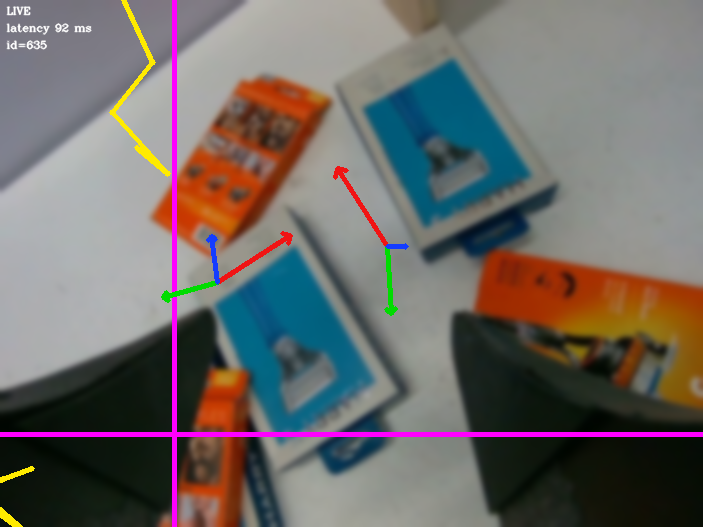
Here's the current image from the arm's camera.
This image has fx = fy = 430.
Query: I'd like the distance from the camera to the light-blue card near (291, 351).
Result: Along the camera's viewing axis, the light-blue card near (291, 351) is 342 mm out.
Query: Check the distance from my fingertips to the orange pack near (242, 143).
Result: The distance from the fingertips to the orange pack near (242, 143) is 324 mm.
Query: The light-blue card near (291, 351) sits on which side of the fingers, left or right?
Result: In this image, the light-blue card near (291, 351) sits on the gripper's left.
